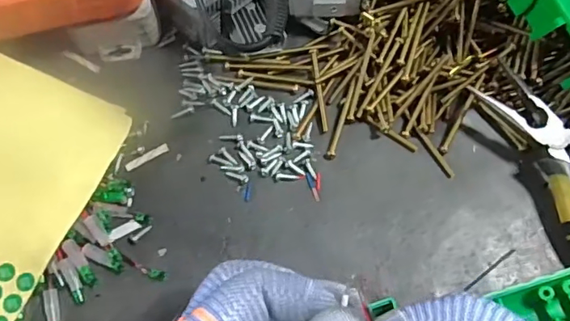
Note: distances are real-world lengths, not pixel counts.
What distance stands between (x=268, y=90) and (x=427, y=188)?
118mm

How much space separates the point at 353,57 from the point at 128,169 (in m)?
0.159

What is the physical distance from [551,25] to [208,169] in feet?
0.723

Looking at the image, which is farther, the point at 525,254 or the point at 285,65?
the point at 285,65

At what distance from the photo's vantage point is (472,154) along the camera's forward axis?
31.7 cm

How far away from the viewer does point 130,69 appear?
34.5cm

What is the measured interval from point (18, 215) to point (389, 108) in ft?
0.736

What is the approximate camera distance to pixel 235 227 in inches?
11.98

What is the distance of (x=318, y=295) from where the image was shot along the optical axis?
7.87 inches

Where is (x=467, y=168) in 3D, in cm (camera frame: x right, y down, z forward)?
(11.4, 0.5, 31.4)

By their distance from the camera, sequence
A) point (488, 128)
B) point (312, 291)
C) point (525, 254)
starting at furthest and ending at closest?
point (488, 128) → point (525, 254) → point (312, 291)

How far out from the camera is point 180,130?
0.329 metres

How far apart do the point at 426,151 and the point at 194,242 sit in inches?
5.96

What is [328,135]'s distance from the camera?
0.323 meters

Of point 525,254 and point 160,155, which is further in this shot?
point 160,155

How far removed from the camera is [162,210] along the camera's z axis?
0.311m

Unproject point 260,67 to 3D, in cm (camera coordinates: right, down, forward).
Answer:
(-1.6, -6.2, 33.9)

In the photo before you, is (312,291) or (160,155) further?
(160,155)

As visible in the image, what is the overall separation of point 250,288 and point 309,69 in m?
0.178

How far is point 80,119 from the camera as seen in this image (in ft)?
1.022

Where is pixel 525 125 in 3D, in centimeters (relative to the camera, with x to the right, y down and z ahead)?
(14.2, -2.1, 29.4)

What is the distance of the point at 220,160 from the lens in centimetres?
31.8

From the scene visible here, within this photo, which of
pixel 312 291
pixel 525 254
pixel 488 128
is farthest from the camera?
pixel 488 128
